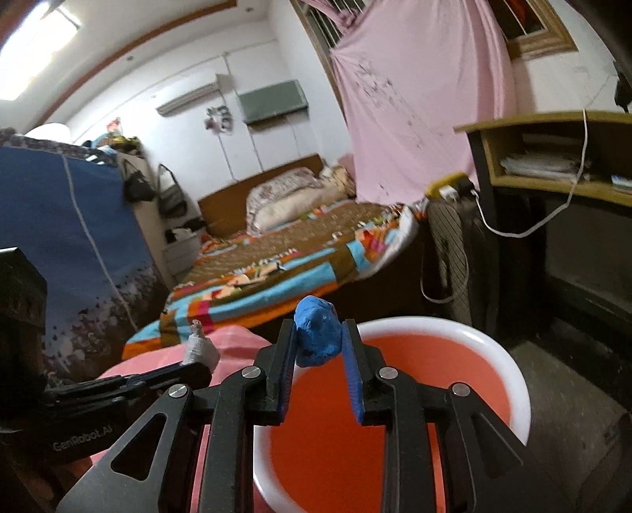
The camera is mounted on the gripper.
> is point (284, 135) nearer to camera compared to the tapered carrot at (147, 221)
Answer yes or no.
Not in view.
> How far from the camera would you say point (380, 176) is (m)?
1.52
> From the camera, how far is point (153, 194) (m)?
1.85
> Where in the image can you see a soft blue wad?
(317, 336)
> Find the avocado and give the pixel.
No avocado visible.
